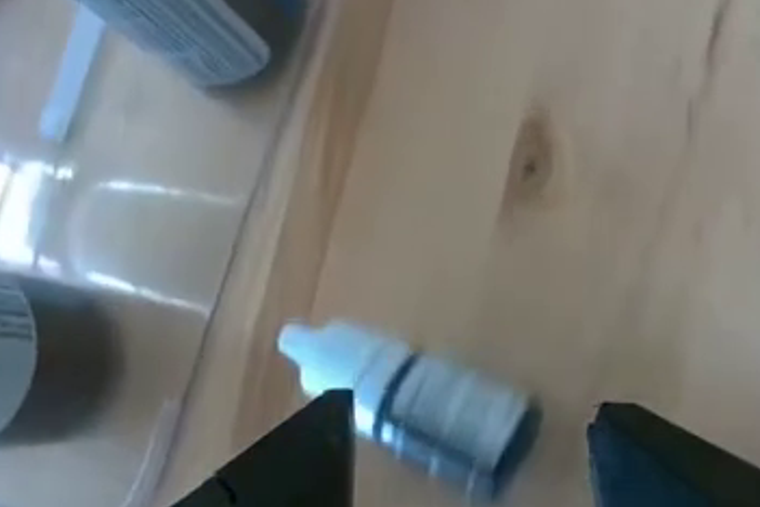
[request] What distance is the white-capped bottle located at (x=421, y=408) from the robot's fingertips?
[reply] ~2.1 cm
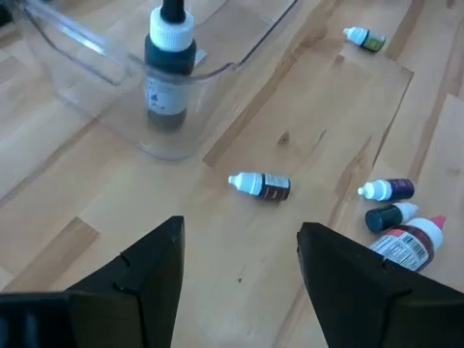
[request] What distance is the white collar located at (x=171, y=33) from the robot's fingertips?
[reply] ~13.8 cm
